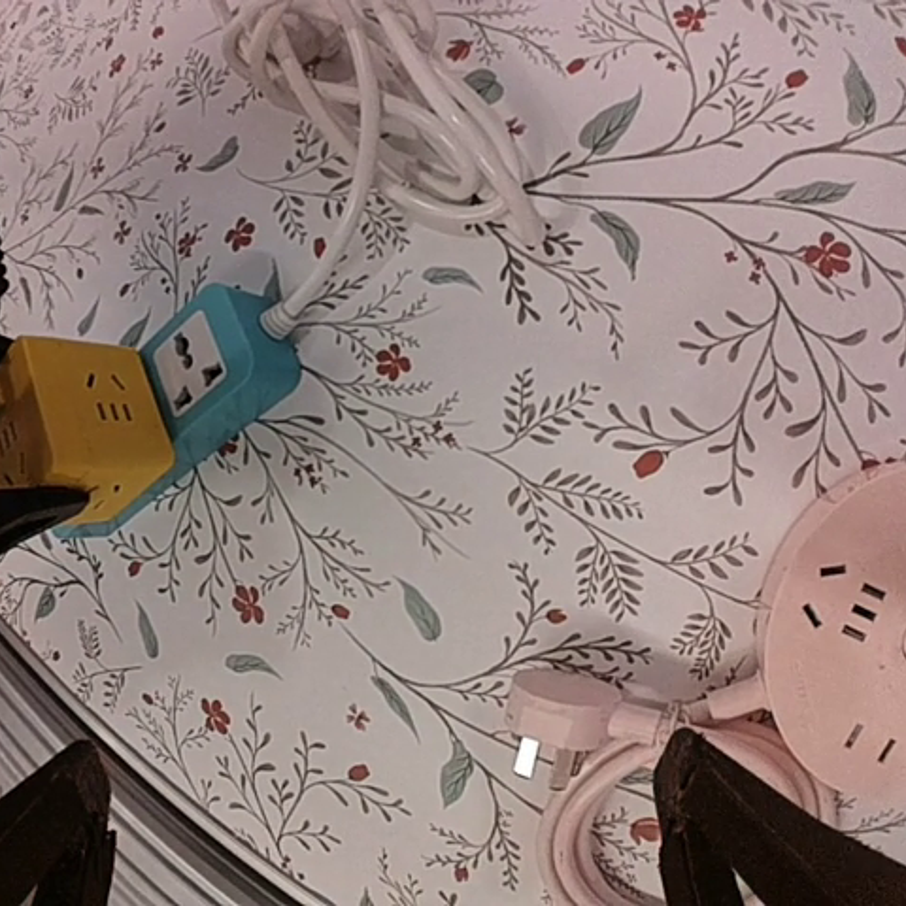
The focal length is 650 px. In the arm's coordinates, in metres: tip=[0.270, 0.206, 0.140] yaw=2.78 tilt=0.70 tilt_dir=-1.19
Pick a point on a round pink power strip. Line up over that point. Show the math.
Round pink power strip: at (869, 589)
Where the gripper would land: (570, 621)
Offset right in the picture: about 0.095 m
Offset up in the picture: about 0.014 m
Picture right, in the arm's axes = (cos(yaw), sin(yaw)) = (cos(2.78), sin(2.78)) = (-0.935, 0.354)
Picture up, in the arm's axes = (-sin(yaw), cos(yaw)) = (-0.354, -0.935)
Move = offset right * picture right + offset up * picture up = 0.095 * (-0.935, 0.354) + 0.014 * (-0.354, -0.935) = (-0.094, 0.021) m
Goal = tip + move = (0.270, 0.206) + (-0.094, 0.021) = (0.176, 0.227) m
Length of the move = sqrt((-0.094)^2 + 0.021^2) = 0.096 m
Lined up before the move (within 0.02 m)? 0.096 >= 0.02, so no
